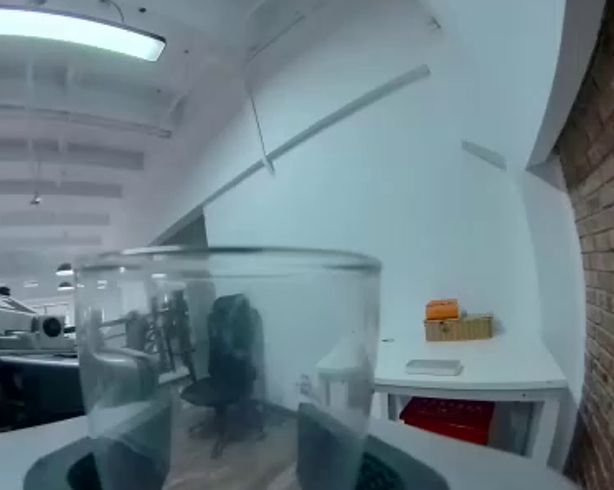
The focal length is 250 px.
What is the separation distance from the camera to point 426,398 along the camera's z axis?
0.99 meters

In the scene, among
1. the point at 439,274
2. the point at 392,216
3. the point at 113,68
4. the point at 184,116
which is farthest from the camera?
the point at 184,116

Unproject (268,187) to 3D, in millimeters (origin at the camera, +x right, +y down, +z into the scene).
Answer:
(-291, -457, 1940)

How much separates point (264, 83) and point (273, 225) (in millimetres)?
1193

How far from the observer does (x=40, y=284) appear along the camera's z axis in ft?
11.62

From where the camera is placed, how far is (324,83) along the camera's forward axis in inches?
62.86

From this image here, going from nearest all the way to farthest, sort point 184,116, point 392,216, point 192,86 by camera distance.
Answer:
point 392,216 → point 192,86 → point 184,116

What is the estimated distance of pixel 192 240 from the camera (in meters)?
2.90

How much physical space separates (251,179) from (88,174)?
10.870ft

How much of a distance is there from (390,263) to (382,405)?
2.798 ft

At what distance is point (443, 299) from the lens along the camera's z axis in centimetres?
123.6

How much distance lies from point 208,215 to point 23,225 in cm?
438.4

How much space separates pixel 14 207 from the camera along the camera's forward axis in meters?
2.61

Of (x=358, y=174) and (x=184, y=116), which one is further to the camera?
(x=184, y=116)

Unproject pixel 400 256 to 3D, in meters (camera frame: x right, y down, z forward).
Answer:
(0.506, 0.056, 1.377)

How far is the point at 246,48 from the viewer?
6.342 ft

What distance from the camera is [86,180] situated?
3296mm

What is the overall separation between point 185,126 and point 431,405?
10.968 feet

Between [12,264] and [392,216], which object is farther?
[12,264]

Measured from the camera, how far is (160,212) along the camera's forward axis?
3.01 meters

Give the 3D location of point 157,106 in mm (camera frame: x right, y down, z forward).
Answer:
(-1647, -1720, 2439)

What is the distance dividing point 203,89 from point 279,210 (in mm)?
1788
